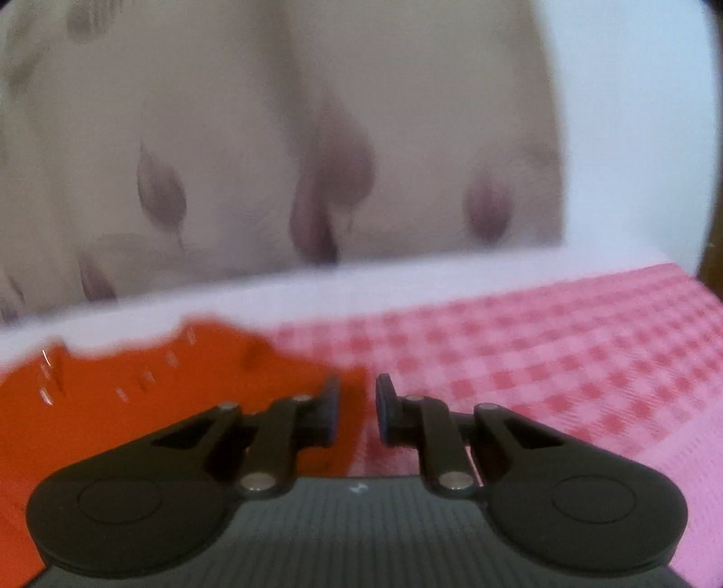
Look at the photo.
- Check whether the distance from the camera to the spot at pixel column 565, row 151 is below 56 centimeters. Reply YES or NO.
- YES
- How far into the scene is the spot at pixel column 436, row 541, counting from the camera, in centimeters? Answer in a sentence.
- The distance between the lens and the spot at pixel column 436, row 541 is 4.0 centimeters.
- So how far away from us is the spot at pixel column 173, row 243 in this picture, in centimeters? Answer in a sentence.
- Seen from the camera, the spot at pixel column 173, row 243 lies at a depth of 31.3 centimeters.
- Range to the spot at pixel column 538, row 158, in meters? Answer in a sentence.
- In this image, the depth of the spot at pixel column 538, row 158 is roughly 0.288 meters.
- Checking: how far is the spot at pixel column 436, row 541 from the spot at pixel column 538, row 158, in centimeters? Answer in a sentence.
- As the crow flies, the spot at pixel column 436, row 541 to the spot at pixel column 538, row 158 is 35.0 centimeters.
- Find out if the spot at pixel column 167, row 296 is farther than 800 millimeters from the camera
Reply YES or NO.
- NO
